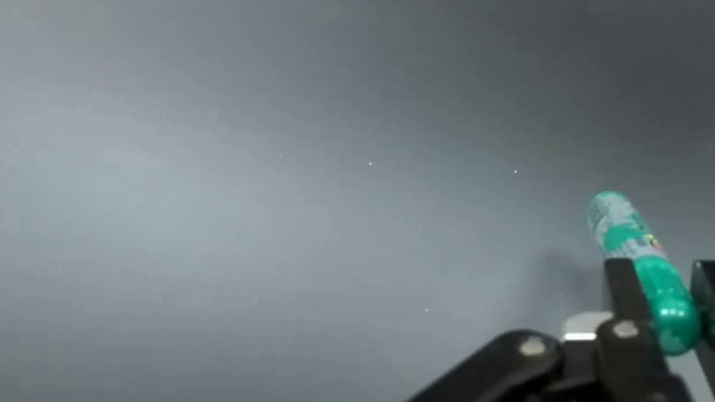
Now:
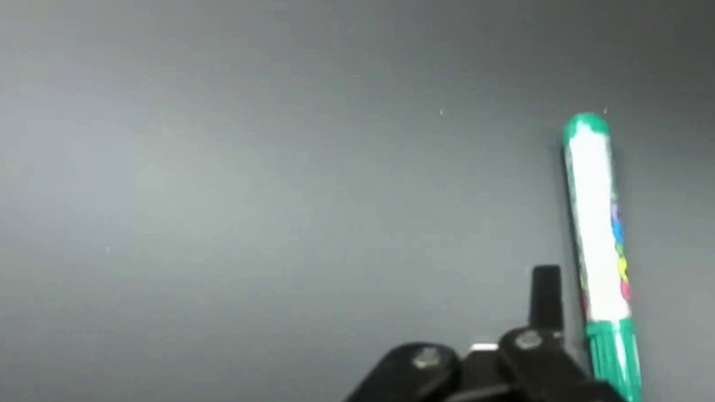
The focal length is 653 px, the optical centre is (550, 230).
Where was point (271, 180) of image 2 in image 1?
[212, 213]
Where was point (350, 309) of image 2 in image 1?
[267, 331]
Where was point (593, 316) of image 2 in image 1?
hidden
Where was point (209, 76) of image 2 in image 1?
[170, 119]
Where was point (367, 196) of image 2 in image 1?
[295, 232]
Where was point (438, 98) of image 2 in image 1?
[368, 149]
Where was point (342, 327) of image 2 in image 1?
[258, 346]
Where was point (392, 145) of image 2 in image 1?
[322, 188]
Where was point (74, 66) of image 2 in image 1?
[54, 102]
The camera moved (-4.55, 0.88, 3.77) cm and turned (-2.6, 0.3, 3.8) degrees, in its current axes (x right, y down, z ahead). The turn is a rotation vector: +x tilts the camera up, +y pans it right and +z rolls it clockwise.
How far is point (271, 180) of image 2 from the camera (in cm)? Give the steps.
Same point in image 1: (212, 213)
Lens distortion: small
With the camera's turn undone = (212, 213) rotated by (2.6, -0.3, -3.8) degrees = (206, 206)
Disparity in x = 206 - 271 = -65 px
Pixels from centre = 206 - 550 = -344 px
Depth = (focal length * move right - pixels from centre * move ahead) / disparity = (653 * (-4.55) - (-344) * 3.77) / (-65) = (-2971.15 - (-1296.88)) / (-65) = -1674.27 / (-65) = 25.8 cm
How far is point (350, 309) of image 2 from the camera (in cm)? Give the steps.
Same point in image 1: (267, 331)
Lens distortion: small
With the camera's turn undone = (267, 331) rotated by (2.6, -0.3, -3.8) degrees = (271, 320)
Disparity in x = 271 - 350 = -79 px
Pixels from centre = 271 - 550 = -279 px
Depth = (focal length * move right - pixels from centre * move ahead) / disparity = (653 * (-4.55) - (-279) * 3.77) / (-79) = (-2971.15 - (-1051.83)) / (-79) = -1919.32 / (-79) = 24.3 cm
